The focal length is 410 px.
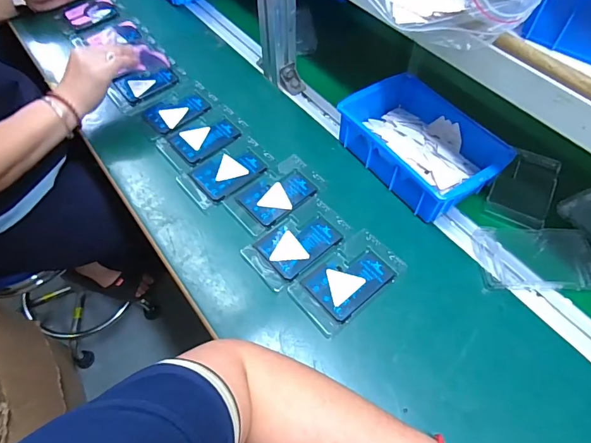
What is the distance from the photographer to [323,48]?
82.9 centimetres

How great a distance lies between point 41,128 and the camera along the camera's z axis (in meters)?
0.536

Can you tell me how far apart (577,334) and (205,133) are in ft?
1.740

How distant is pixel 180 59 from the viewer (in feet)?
2.271

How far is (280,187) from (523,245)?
31.2cm

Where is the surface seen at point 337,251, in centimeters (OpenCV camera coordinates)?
(5.0, 3.6, 50.5)

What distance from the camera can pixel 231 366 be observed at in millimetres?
364

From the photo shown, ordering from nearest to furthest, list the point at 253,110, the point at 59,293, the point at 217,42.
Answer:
the point at 253,110 → the point at 217,42 → the point at 59,293

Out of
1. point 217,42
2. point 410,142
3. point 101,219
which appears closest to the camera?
point 410,142

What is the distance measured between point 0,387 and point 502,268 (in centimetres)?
76.9

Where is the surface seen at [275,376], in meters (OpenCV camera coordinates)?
(-0.019, 0.140, 0.376)

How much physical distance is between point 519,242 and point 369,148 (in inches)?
8.63

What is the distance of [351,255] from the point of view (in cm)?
50.2

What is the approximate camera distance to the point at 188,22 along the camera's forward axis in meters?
0.760

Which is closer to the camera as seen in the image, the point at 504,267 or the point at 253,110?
the point at 504,267

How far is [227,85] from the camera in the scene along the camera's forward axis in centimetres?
65.9

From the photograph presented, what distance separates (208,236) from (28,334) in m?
0.585

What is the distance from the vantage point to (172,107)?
25.07 inches

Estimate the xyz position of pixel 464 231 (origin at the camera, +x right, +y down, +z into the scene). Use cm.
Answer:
(20.9, 1.2, 52.4)

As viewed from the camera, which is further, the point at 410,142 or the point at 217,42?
the point at 217,42

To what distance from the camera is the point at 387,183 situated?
552 millimetres

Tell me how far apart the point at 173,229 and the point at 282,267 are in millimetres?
150

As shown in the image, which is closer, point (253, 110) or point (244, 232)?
point (244, 232)
